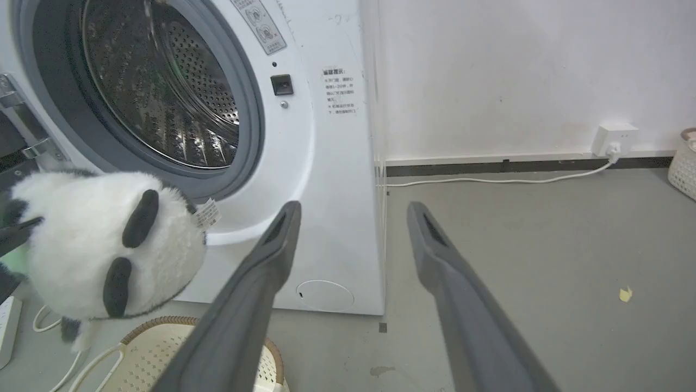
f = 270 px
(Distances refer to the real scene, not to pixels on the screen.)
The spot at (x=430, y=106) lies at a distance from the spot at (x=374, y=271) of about 0.564 m.
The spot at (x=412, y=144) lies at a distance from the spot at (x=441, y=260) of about 0.838 m.
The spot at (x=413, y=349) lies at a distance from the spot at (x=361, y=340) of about 0.101 m.
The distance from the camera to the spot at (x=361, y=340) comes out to 0.528 m.
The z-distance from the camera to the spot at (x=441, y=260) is 0.080 m.
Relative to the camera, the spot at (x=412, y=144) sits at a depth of 0.875 m.
